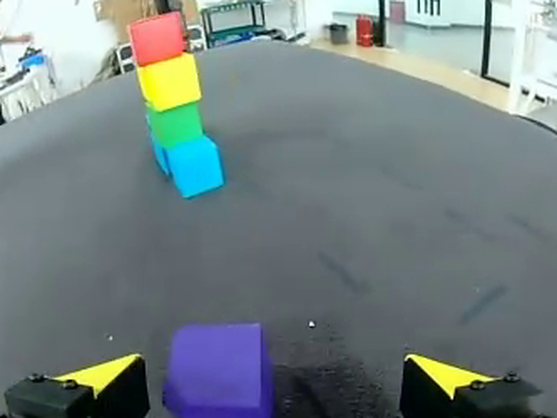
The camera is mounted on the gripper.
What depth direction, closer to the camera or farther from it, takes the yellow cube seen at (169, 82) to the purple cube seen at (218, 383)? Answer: Closer.
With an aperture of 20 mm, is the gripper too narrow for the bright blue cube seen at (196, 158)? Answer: Yep.
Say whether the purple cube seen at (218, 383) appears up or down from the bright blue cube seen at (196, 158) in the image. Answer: Down.
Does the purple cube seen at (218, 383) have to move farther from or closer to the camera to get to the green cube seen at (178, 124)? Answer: Farther.
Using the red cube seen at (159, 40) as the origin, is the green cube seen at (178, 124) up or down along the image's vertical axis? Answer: Down.
